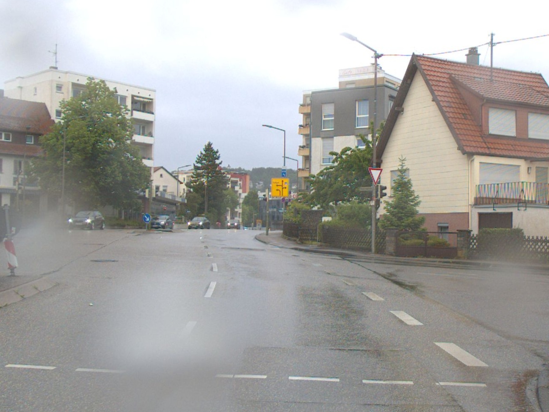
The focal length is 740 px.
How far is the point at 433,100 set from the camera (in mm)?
34110

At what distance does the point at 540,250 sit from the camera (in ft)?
86.1

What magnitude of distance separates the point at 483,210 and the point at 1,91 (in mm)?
64836

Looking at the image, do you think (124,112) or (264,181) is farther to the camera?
(124,112)

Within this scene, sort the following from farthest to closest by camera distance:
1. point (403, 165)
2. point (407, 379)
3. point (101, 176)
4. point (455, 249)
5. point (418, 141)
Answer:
point (101, 176) > point (418, 141) > point (403, 165) > point (455, 249) > point (407, 379)

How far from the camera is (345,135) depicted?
6351 cm

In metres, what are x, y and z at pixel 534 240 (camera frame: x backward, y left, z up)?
(-26.42, -9.55, -1.18)

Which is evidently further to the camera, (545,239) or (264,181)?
(264,181)

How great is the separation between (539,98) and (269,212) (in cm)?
2148

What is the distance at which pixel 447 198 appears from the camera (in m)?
33.6

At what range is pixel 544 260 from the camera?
26.0m

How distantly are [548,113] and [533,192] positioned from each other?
412cm

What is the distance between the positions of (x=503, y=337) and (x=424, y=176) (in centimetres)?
2602

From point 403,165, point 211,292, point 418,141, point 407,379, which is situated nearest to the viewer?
point 407,379

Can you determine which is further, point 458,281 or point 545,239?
point 545,239

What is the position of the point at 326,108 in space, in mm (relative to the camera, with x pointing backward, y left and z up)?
(-64899, -4559, 8143)

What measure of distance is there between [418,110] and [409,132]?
4.06 feet

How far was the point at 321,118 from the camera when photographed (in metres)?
65.1

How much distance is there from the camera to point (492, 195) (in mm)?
32452

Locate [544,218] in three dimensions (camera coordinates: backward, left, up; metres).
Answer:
(-29.77, -11.16, -0.47)

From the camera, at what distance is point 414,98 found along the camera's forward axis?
36196 millimetres

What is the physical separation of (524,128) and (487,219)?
5.60 m

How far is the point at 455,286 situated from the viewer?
54.5ft
